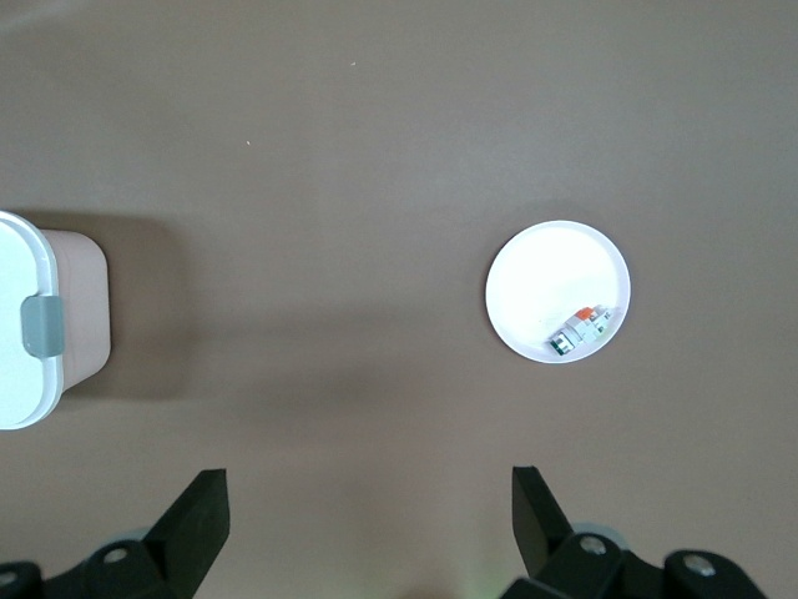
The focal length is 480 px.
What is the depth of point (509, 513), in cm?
68.2
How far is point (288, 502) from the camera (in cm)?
69.1
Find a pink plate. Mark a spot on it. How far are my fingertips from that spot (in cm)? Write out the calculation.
Where the fingertips would meet: pixel (370, 477), depth: about 16.4 cm
Pink plate: pixel (529, 281), depth: about 62.9 cm
Ahead = object depth - fingertip depth = 62.9 - 16.4 = 46.5 cm
Right of the fingertips: about 17.7 cm
Down from the fingertips: about -8.6 cm
Straight-line distance = sqrt(ahead^2 + right^2 + down^2) = sqrt(46.5^2 + 17.7^2 + (-8.6)^2) = 50.5 cm
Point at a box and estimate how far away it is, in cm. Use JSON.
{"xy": [24, 325], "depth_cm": 49.6}
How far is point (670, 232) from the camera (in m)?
0.620
